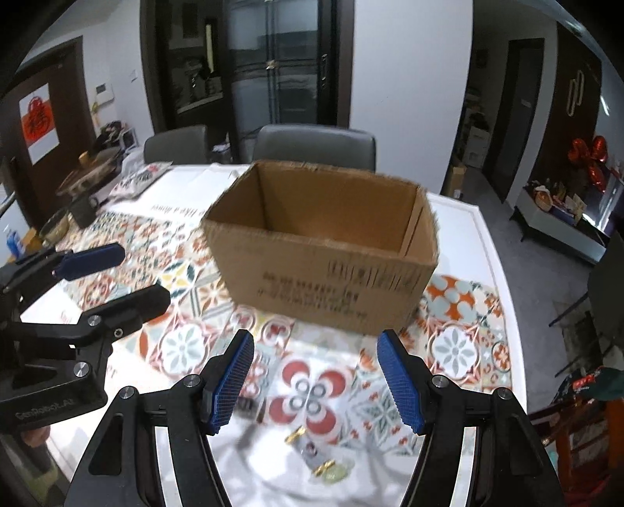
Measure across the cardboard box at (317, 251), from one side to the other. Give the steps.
Real size ≈ 20.2 cm
Opposite edges: (303, 319), (335, 167)
Size in pixels = √((335 - 303)² + (319 - 167)²) = 155 px
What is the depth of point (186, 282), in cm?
36.4
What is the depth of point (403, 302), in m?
0.229
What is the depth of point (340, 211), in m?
0.341
